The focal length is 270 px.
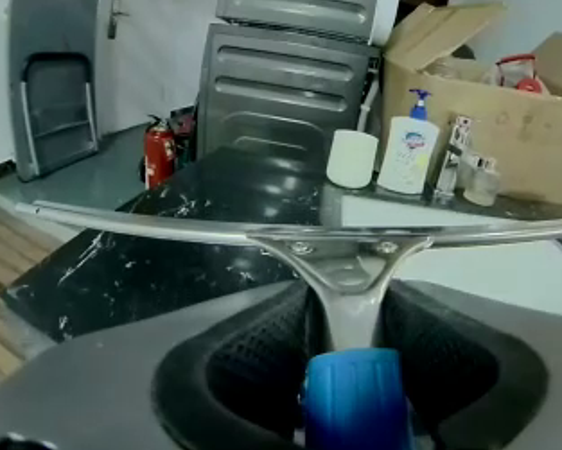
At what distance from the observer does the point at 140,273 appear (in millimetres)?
269

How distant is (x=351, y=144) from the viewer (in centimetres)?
46.3

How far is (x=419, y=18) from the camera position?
68.1 centimetres

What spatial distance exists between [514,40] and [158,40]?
299.1 centimetres

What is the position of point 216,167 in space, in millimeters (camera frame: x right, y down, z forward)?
(-124, -104, 513)

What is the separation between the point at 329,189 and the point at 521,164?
47.4 cm

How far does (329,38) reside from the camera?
0.65m

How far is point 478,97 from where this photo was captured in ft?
1.36

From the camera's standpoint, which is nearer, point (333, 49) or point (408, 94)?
point (408, 94)

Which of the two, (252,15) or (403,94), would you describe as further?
(252,15)

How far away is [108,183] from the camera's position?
66.77 inches

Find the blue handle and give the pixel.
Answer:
[360,449]

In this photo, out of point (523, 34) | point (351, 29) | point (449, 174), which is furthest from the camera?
point (523, 34)

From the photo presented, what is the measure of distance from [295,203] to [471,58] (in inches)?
59.51

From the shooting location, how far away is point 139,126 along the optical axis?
2613mm

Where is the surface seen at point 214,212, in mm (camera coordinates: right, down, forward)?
(-90, -15, 380)

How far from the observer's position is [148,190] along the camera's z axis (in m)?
0.40

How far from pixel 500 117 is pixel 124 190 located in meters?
1.90
